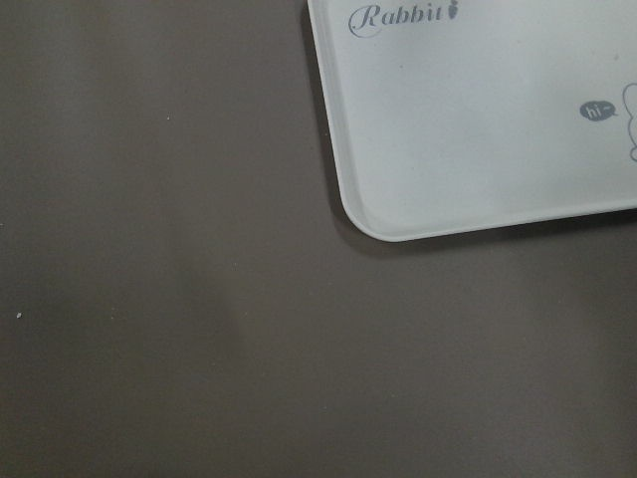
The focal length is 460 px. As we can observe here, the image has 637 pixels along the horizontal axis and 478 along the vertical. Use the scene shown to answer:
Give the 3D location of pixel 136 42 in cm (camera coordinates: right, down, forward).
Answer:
(-12.9, -14.1, 32.7)

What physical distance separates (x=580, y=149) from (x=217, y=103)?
261mm

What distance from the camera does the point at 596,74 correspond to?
349mm

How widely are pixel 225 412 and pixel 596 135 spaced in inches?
12.61

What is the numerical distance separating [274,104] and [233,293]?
13.5 centimetres

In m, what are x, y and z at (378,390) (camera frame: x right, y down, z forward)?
(0.037, 0.092, 0.287)

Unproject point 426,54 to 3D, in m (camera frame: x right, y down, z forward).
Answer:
(0.079, -0.139, 0.342)

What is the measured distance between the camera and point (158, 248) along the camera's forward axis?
296 mm

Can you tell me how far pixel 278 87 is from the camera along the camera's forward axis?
0.33m

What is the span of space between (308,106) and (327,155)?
0.04 metres

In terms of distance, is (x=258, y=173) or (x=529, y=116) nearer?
(x=258, y=173)

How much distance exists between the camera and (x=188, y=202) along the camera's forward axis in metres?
0.30

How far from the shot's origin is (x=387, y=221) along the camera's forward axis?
12.23 inches

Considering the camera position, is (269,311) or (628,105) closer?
(269,311)

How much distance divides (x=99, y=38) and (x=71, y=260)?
0.523 feet

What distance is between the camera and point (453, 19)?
0.35 metres

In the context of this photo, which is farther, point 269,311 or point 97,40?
point 97,40

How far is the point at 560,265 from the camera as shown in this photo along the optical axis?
0.31 meters

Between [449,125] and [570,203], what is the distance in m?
0.10

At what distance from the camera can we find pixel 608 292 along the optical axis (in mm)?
311

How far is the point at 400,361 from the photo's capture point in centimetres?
29.1
